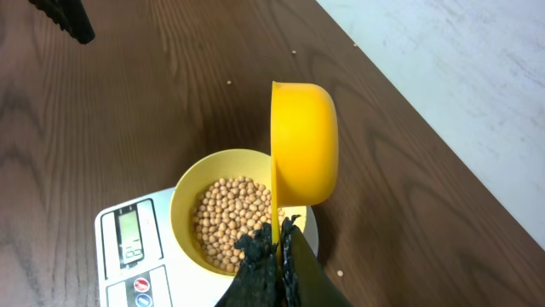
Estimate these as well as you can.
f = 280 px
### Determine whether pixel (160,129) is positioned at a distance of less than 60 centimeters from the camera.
yes

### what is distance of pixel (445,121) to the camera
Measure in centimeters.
41.5 centimeters

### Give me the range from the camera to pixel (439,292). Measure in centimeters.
30.0 centimeters

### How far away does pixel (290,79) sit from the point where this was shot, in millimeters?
464 millimeters

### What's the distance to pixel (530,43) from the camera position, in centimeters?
30.0 centimeters

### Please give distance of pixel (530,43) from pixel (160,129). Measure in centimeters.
45.0 centimeters

